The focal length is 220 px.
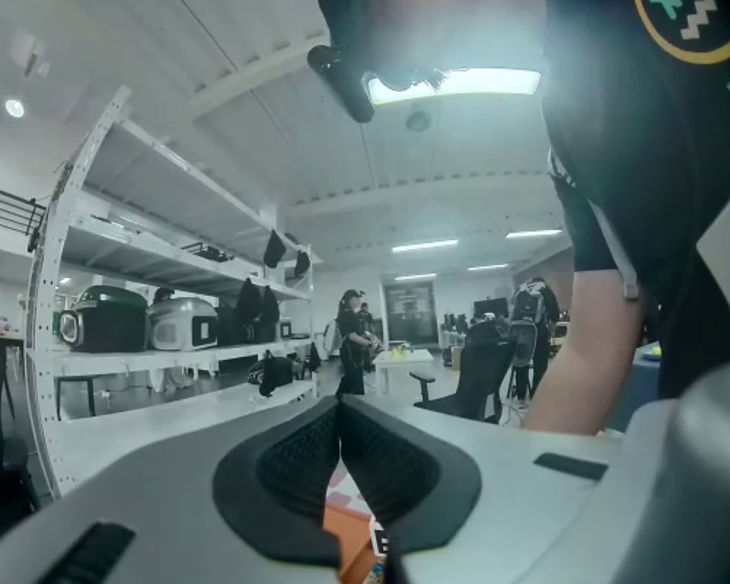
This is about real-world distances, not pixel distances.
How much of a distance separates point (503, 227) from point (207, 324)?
5286 mm

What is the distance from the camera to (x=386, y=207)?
334.5 centimetres

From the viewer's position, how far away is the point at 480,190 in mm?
2930

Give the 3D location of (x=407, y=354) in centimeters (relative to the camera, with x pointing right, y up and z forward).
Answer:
(51.3, -74.6, 258.3)

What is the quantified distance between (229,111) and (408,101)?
5.061 feet

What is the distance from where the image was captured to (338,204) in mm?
2996

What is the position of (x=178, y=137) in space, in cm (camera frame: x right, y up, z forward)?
(-147.8, 129.6, 118.0)

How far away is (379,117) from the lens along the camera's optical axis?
1.733m

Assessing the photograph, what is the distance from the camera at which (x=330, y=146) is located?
201.0 centimetres

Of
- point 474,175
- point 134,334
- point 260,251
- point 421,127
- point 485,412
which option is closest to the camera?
point 134,334

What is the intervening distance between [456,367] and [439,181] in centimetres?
398.3

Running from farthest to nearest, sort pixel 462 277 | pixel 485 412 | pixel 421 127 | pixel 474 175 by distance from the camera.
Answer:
pixel 462 277, pixel 474 175, pixel 421 127, pixel 485 412

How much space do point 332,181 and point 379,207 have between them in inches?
37.08

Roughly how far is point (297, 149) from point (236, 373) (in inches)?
155.63

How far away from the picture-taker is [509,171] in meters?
2.597

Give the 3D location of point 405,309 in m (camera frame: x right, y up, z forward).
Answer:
(1.012, -0.430, 5.436)

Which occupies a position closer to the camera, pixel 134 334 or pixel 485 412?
pixel 134 334

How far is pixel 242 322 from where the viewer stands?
1088 millimetres

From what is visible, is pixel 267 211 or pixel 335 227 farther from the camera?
pixel 335 227

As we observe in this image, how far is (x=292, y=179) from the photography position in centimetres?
245.2

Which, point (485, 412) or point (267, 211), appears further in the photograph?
point (267, 211)

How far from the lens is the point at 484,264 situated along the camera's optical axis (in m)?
5.274

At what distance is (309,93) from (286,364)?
2.383m
